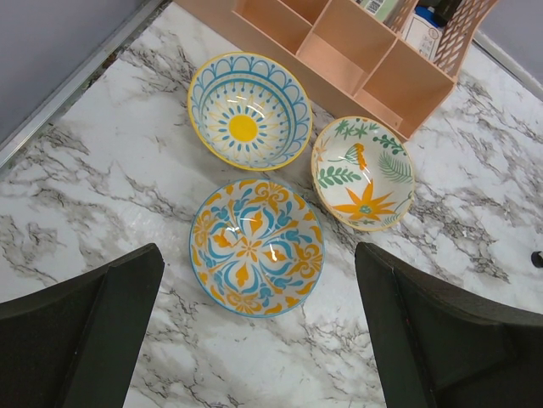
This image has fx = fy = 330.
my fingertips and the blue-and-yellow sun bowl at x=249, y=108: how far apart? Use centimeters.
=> 24.8
